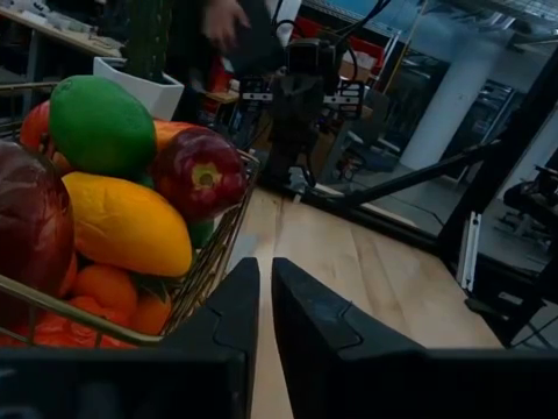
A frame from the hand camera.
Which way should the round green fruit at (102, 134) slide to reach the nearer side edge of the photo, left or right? Left
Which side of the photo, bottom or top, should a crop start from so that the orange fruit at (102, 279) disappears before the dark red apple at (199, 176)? Bottom
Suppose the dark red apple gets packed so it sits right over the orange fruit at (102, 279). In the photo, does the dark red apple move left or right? Left
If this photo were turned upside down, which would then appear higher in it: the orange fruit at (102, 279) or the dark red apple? The orange fruit
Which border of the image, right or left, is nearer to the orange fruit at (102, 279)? Left
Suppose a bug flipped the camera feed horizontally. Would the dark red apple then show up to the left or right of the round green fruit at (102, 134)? Left
